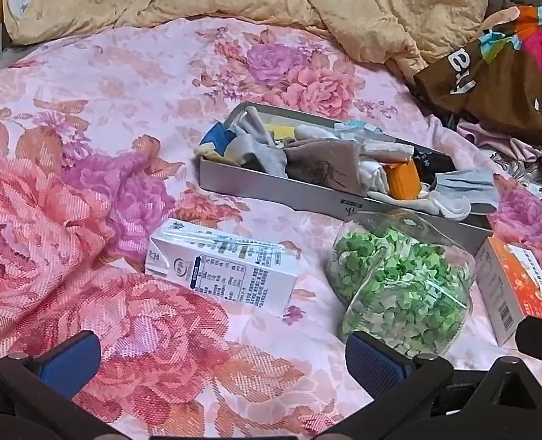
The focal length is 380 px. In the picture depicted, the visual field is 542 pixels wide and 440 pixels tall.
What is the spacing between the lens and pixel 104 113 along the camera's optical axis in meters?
0.379

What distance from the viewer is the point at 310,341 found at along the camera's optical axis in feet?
0.850

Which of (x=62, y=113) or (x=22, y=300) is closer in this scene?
(x=22, y=300)

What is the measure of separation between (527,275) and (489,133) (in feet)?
1.315

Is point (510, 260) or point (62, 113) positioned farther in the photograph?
point (510, 260)

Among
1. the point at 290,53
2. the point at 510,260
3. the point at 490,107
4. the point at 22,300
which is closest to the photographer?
the point at 22,300

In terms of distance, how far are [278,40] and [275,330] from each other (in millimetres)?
666

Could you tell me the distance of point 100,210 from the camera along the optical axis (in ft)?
0.906

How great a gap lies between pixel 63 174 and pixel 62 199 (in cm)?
2.5

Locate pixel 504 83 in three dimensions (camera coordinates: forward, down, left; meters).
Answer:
(0.614, -0.271, -0.466)

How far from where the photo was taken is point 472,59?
69.6 cm

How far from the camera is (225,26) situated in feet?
2.337

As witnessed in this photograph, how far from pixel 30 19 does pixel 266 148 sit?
1.780 ft

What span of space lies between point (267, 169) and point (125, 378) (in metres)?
0.273

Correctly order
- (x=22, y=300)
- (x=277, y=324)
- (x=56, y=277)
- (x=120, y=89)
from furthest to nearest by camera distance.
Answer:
(x=120, y=89) → (x=277, y=324) → (x=56, y=277) → (x=22, y=300)

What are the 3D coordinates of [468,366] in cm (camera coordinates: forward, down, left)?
(27.3, 11.8, -17.0)

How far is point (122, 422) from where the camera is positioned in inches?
6.32

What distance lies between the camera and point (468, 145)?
634mm

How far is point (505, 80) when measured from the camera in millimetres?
613

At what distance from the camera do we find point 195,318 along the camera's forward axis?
0.235m

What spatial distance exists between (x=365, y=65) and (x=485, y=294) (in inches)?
23.16

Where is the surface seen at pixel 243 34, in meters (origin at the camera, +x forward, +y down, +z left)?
(0.718, -0.383, 0.047)

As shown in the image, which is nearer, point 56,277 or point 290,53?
point 56,277
